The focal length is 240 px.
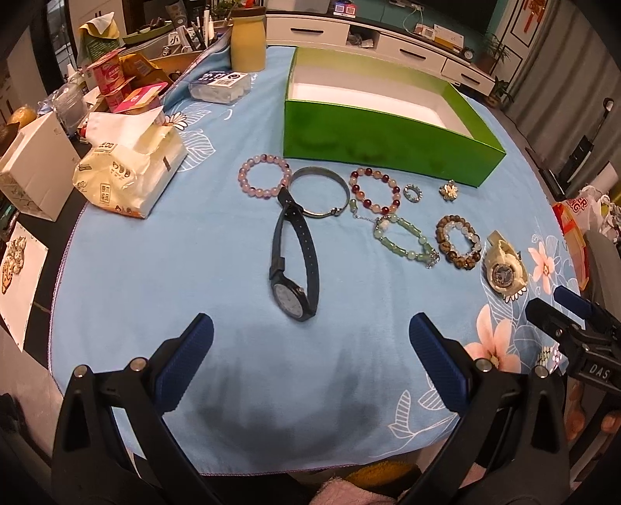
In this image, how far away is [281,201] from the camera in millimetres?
211

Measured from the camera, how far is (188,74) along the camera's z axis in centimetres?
26.6

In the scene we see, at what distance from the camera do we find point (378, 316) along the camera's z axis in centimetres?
17.9

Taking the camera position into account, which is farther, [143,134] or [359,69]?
[359,69]

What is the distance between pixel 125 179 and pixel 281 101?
242mm

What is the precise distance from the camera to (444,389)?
2.62 inches

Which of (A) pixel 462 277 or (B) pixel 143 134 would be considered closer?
(B) pixel 143 134

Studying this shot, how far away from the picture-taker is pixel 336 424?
0.451 ft

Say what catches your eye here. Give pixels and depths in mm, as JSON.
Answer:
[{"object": "green box", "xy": [387, 143], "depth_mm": 223}]

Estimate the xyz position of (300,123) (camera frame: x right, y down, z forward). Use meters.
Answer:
(-0.009, -0.116, 0.205)

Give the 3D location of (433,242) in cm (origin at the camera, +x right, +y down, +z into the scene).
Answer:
(12.5, -0.4, 21.9)

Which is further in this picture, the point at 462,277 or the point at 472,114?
the point at 472,114

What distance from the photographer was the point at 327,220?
0.707 ft

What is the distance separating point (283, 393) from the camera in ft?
0.477

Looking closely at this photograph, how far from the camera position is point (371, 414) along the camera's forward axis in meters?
0.142

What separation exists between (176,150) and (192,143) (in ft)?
0.136

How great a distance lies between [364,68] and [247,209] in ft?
1.016

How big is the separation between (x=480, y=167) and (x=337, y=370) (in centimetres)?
28.8
